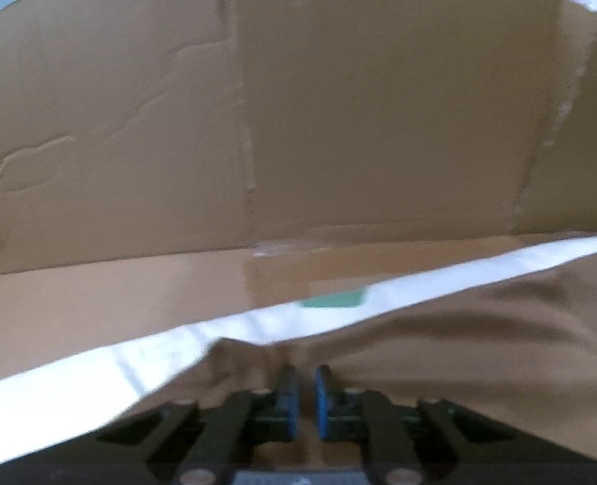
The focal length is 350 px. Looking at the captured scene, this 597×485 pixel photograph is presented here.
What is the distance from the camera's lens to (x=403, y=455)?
60mm

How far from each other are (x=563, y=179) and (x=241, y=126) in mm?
234

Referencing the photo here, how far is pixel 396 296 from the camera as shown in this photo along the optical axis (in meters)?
0.186

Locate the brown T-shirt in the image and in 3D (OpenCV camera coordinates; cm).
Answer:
[471,367], at (8.3, 5.7, 14.6)

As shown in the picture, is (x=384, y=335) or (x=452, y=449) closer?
(x=452, y=449)

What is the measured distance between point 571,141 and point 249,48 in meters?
0.220

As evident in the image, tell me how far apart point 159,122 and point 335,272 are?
0.477 ft

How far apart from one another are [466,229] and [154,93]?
232 millimetres

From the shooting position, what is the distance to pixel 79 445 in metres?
0.057

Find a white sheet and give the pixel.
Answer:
(81, 386)

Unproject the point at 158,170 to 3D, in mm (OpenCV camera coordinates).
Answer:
(-89, -48, 213)

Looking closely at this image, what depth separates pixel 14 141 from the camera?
177 millimetres

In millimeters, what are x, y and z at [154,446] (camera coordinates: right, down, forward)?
(-32, 43, 62)

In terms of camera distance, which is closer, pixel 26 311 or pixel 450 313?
pixel 450 313

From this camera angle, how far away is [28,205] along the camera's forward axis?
211mm

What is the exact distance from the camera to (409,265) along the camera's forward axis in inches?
8.98

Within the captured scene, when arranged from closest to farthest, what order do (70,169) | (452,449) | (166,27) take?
(452,449), (166,27), (70,169)

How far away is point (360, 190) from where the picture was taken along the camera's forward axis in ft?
0.760

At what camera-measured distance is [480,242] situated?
24.5 centimetres
